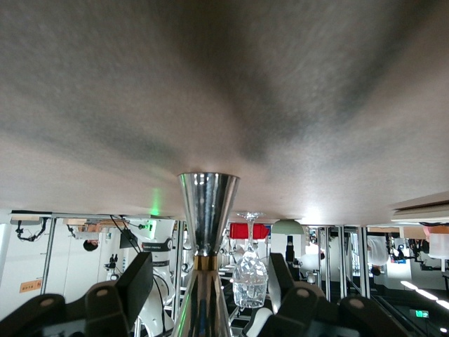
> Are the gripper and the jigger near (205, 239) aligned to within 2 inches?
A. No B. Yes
B. Yes
